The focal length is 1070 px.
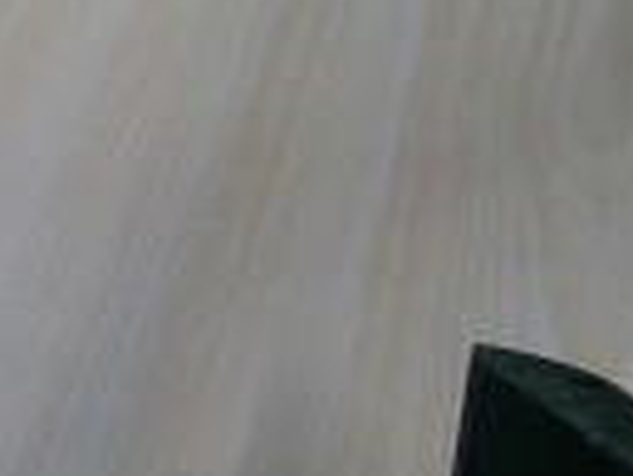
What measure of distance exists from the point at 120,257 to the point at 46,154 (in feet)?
0.094

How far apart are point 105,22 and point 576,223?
3.89 inches

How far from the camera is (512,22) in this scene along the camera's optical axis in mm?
232

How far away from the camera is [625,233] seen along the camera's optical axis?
0.200 meters

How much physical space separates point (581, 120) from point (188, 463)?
4.03 inches

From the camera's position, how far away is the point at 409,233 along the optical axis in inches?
7.66

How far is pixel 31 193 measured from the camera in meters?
0.190

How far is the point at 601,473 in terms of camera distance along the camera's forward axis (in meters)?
0.088

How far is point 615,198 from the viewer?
20.5cm

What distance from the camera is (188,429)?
164 millimetres

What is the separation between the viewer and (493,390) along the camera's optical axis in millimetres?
103

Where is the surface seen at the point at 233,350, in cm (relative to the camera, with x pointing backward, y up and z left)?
(-17.4, -1.8, 1.4)

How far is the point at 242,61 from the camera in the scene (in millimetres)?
218

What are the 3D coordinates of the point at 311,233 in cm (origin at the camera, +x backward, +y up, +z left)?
(-19.2, 0.1, 0.2)

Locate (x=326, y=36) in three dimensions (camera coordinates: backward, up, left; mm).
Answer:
(-225, 40, 0)
